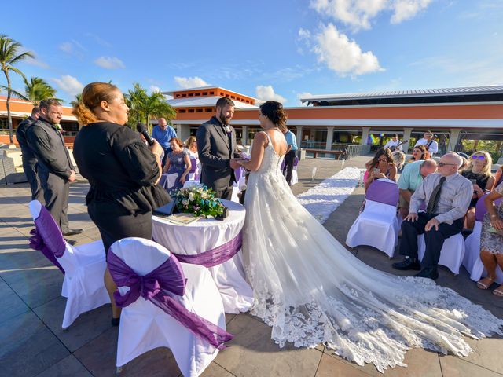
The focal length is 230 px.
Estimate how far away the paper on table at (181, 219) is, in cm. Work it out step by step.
Endpoints: (164, 218), (202, 218)
Real size ~ 34.7 cm
Apparent size = 202 - 164 = 38 px
Distance = focal length * real size / apparent size = 230 * 34.7 / 38 = 210.0 cm
